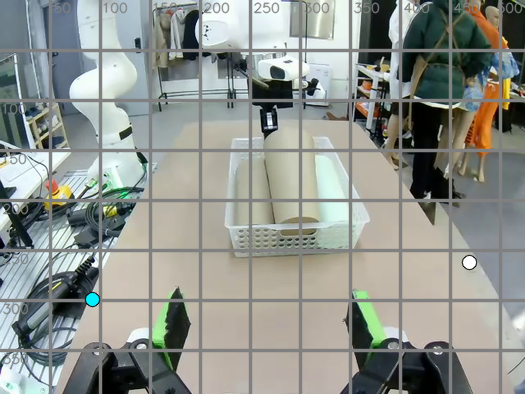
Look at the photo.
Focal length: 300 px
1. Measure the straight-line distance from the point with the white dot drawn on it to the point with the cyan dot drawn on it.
That's roughly 1.960 metres.
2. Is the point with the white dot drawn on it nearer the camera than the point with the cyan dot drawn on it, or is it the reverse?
It looks like the point with the cyan dot drawn on it is nearer.
